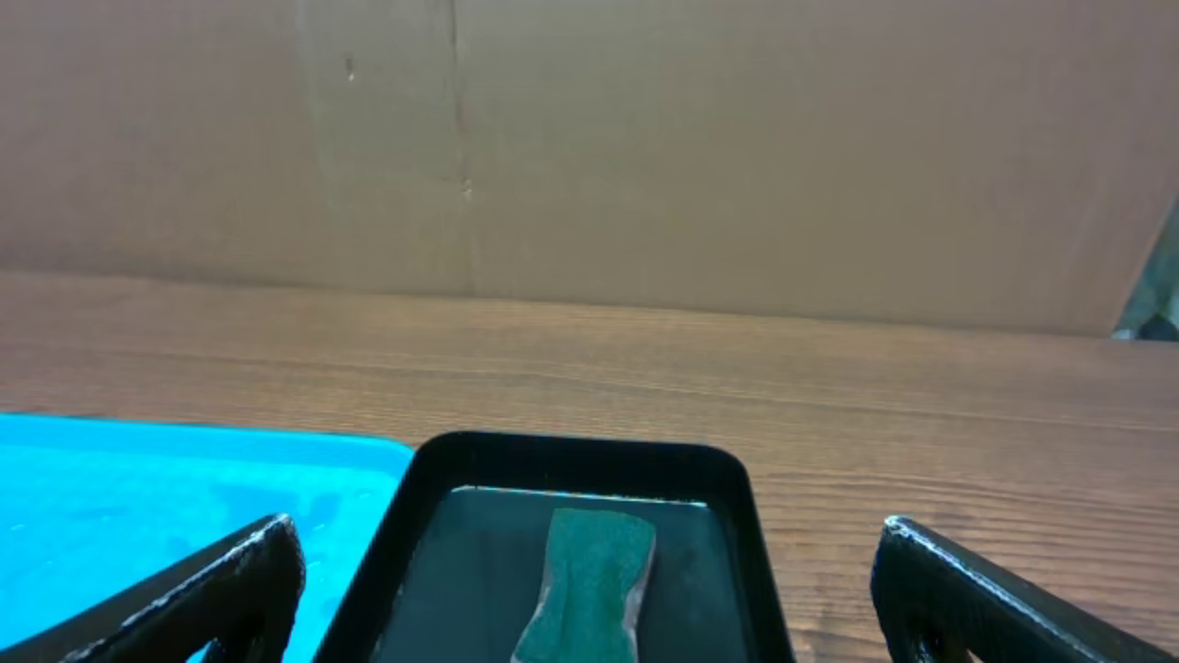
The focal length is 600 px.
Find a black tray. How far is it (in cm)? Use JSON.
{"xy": [444, 592], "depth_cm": 29.9}
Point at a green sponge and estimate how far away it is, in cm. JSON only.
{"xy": [599, 553], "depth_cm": 28.8}
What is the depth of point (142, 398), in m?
0.458
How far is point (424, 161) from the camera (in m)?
0.588
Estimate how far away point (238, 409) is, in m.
0.448
